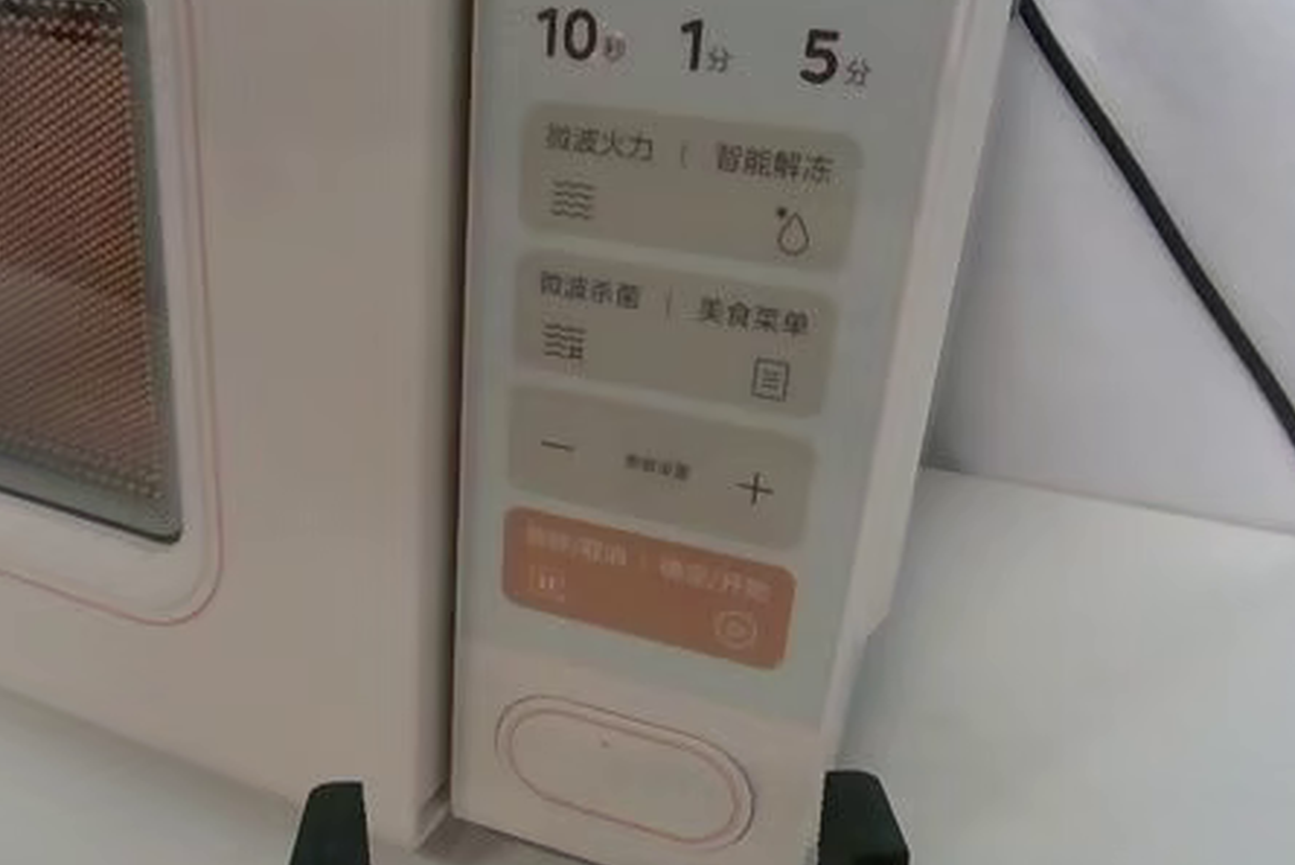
[request] Give me the longest visible dimension of the button located at (609, 767).
[reply] It's 2.2 inches long.
[request] How far is the button located at (609, 767) from where the picture was taken?
[reply] I'd say 9.7 inches.
